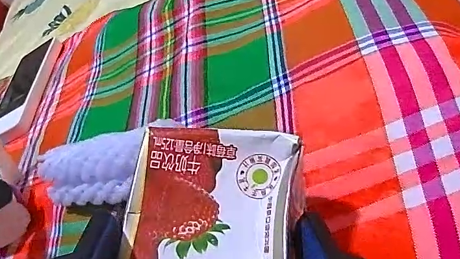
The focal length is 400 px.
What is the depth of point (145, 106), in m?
0.275
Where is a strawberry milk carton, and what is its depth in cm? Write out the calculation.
Location: (212, 250)
Endpoints: (123, 234), (286, 255)
Apparent size = sqrt((286 - 123)**2 + (255 - 234)**2) = 164 px
Actual size ~ 4.6 cm
Distance = focal length * actual size / apparent size = 400 * 4.6 / 164 = 11.2 cm
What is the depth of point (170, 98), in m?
0.262
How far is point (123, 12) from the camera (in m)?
0.360
